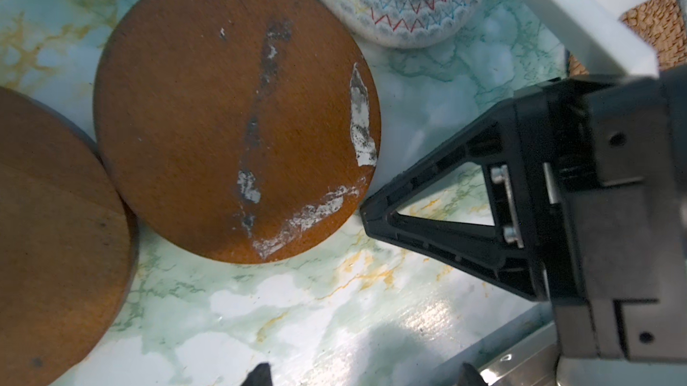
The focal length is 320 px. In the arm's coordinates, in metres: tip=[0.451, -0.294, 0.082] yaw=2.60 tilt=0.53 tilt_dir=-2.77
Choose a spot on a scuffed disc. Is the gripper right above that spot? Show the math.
Scuffed disc: at (235, 118)
Where the gripper would land: (312, 299)
Gap right in the picture ≈ -0.033 m
Gap up in the picture ≈ 0.077 m
Picture right, in the arm's axes = (cos(yaw), sin(yaw)) = (cos(2.60), sin(2.60)) = (-0.857, 0.516)
Picture up, in the arm's axes = (-sin(yaw), cos(yaw)) = (-0.516, -0.857)
Move = gap right × picture right + gap up × picture up = -0.033 × (-0.857, 0.516) + 0.077 × (-0.516, -0.857) = (-0.011, -0.083) m
Goal = tip + move = (0.451, -0.294) + (-0.011, -0.083) = (0.440, -0.377) m
Distance to move = √((-0.011)² + (-0.083)²) = 0.084 m
Lined up (within 0.02 m)? 0.084 ≥ 0.02, so no
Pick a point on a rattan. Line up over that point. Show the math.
Rattan: at (656, 26)
Where the gripper would land: (312, 299)
Gap right in the picture ≈ 0.228 m
Gap up in the picture ≈ 0.148 m
Picture right, in the arm's axes = (cos(yaw), sin(yaw)) = (cos(2.60), sin(2.60)) = (-0.857, 0.516)
Picture up, in the arm's axes = (-sin(yaw), cos(yaw)) = (-0.516, -0.857)
Move = gap right × picture right + gap up × picture up = 0.228 × (-0.857, 0.516) + 0.148 × (-0.516, -0.857) = (-0.272, -0.009) m
Goal = tip + move = (0.451, -0.294) + (-0.272, -0.009) = (0.179, -0.303) m
Distance to move = √((-0.272)² + (-0.009)²) = 0.272 m
Lined up already (within 0.02 m)? 0.272 ≥ 0.02, so no
